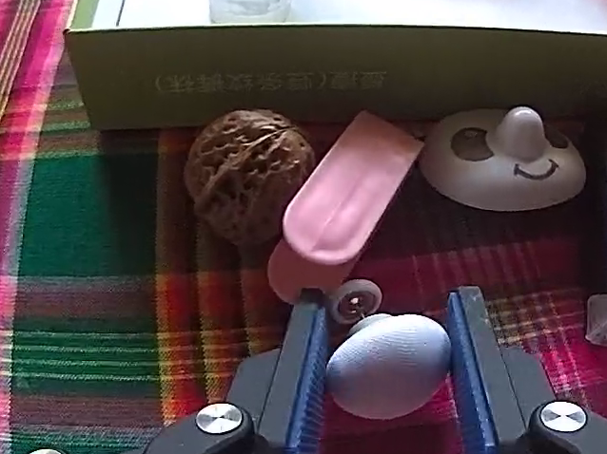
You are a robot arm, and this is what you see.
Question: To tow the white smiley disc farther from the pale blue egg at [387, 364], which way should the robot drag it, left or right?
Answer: Right

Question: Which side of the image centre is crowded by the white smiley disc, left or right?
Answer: Right

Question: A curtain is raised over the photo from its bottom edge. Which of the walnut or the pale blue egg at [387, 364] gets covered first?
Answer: The pale blue egg

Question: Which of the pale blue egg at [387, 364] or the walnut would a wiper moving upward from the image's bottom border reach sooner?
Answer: The pale blue egg

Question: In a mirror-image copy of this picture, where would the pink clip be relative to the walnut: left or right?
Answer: Left

